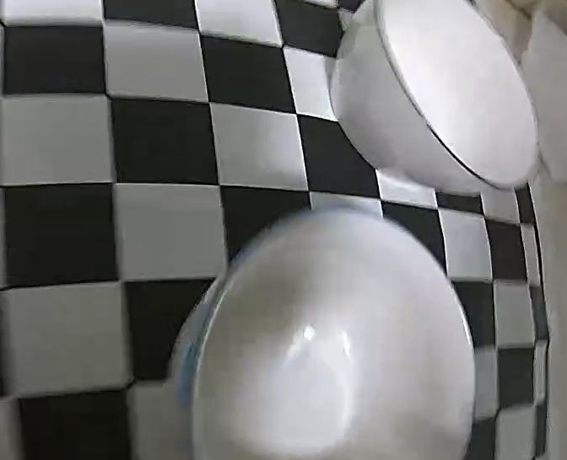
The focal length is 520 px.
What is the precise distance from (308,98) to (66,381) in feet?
0.57

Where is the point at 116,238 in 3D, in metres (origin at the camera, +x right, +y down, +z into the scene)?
(-0.061, 0.002, 0.183)

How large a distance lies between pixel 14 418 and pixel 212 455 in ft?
0.24

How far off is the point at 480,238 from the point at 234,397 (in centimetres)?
19.2

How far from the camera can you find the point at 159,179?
198mm

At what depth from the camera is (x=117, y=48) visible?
0.665ft

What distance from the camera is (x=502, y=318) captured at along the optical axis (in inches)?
11.74

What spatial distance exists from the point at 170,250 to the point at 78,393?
0.211 ft

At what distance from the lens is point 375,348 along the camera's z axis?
21.8 centimetres

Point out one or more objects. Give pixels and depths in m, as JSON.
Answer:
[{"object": "blue-rimmed bowl", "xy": [326, 387], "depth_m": 0.208}]

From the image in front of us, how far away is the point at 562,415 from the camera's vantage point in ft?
1.08

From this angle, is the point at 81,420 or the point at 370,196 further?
the point at 370,196

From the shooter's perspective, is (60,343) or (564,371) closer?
(60,343)

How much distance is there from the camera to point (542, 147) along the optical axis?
0.37 m

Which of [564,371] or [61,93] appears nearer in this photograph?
[61,93]

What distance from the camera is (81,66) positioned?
0.631 feet

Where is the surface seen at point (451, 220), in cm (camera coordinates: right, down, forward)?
(9.7, -1.0, 28.7)

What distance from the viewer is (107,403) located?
0.17m
